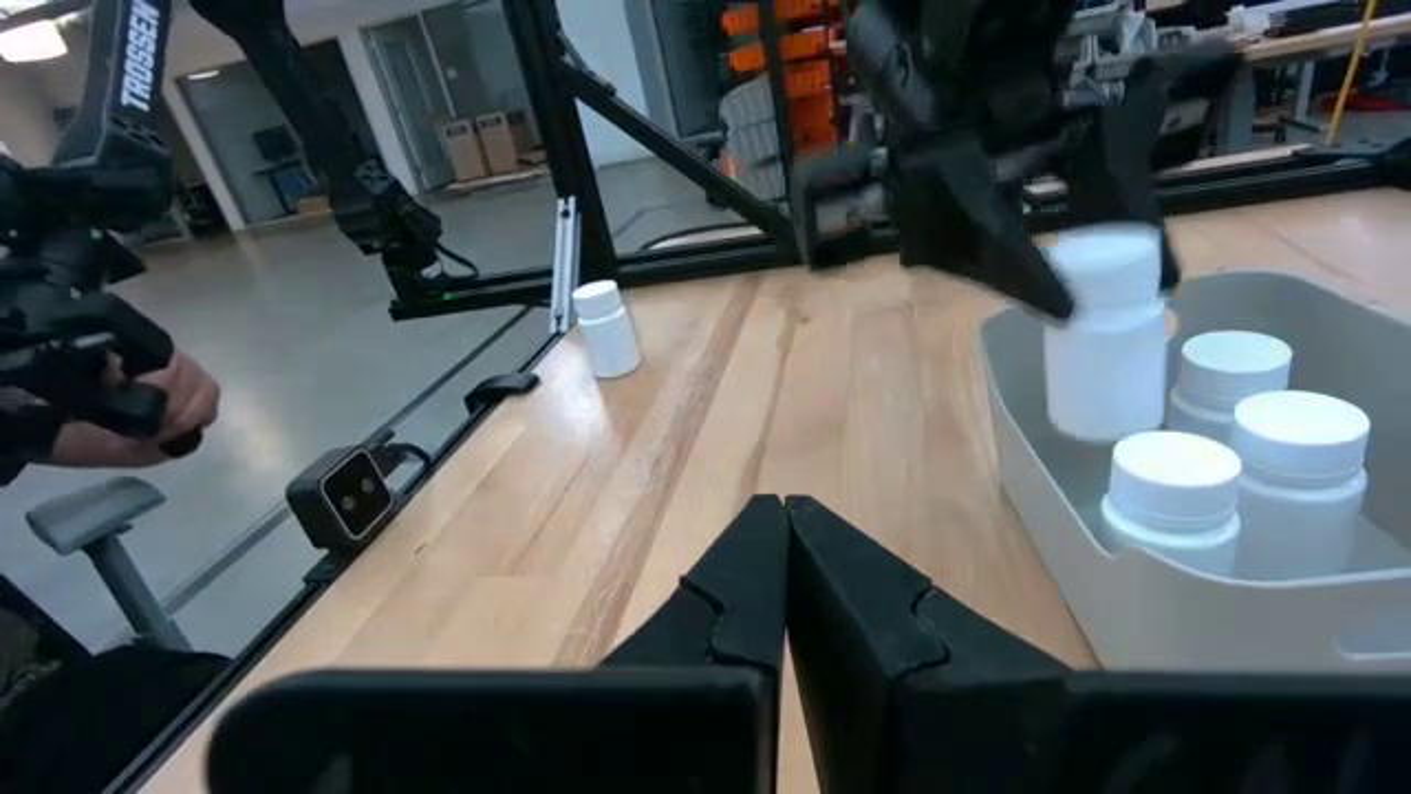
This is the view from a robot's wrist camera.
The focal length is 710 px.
The maximum extent of the bottle located at [1105, 351] is roughly 78 mm.
